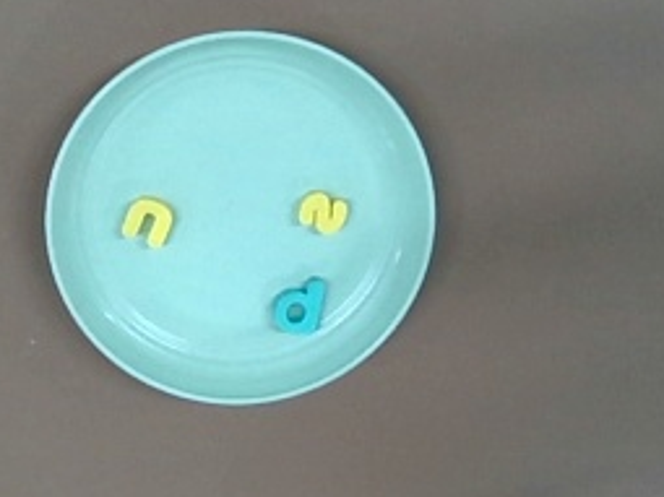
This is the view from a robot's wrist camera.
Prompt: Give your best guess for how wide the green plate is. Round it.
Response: approximately 0.20 m

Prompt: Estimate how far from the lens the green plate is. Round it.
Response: approximately 0.55 m

